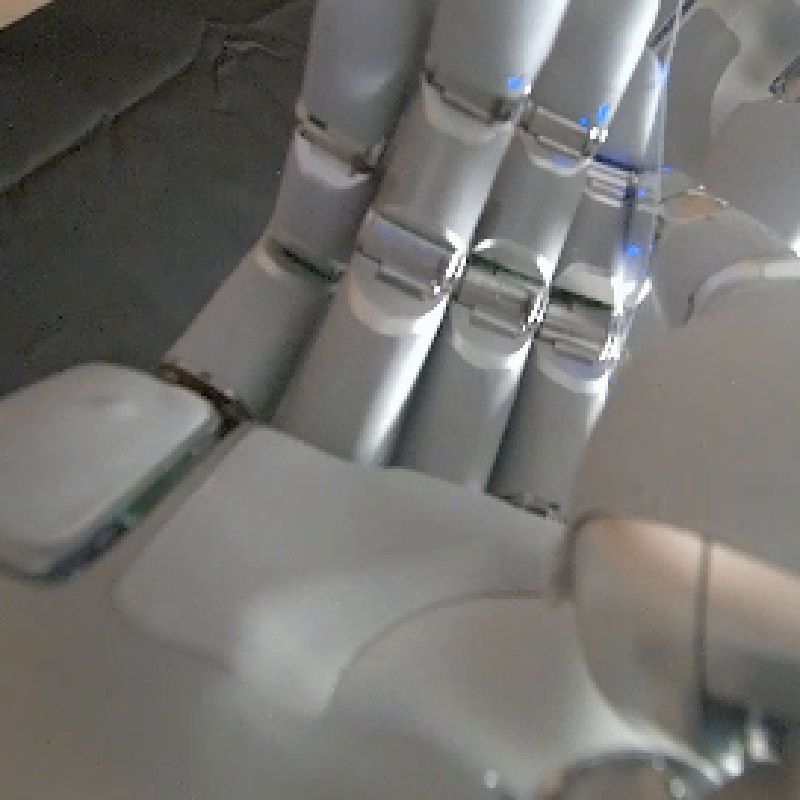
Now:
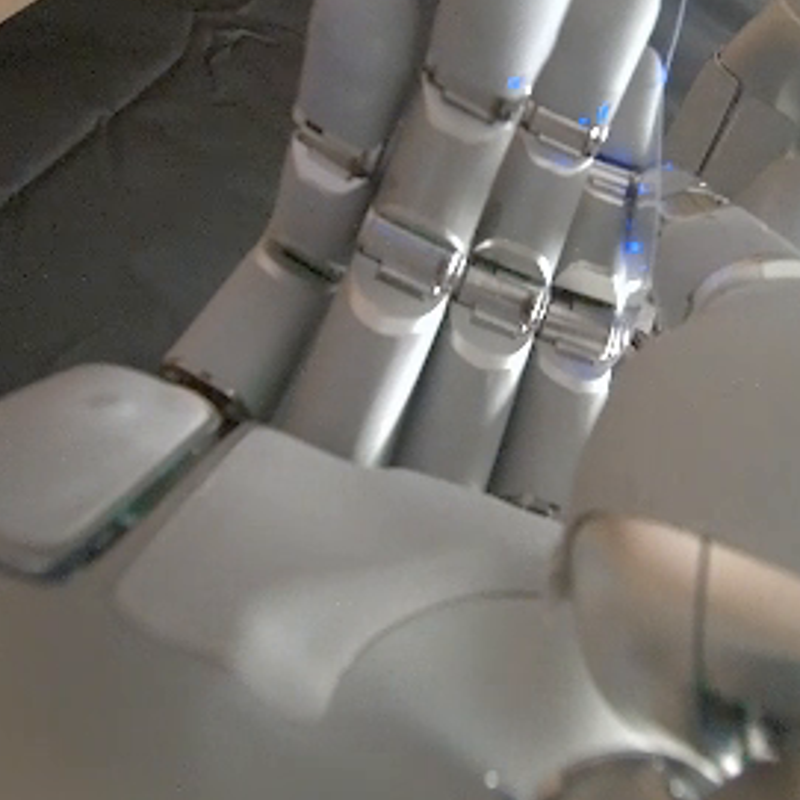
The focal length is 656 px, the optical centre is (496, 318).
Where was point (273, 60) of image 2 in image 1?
[279, 75]
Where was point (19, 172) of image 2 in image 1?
[21, 162]
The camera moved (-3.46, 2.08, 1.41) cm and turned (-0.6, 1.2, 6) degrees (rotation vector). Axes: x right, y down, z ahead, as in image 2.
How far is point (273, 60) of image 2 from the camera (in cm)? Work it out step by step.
In image 1: (279, 75)
Lens distortion: small, but non-square pixels can throw off triangulation
Estimated depth: about 58.3 cm
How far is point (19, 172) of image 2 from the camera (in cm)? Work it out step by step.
In image 1: (21, 162)
Lens distortion: small, but non-square pixels can throw off triangulation
Estimated depth: about 47.6 cm
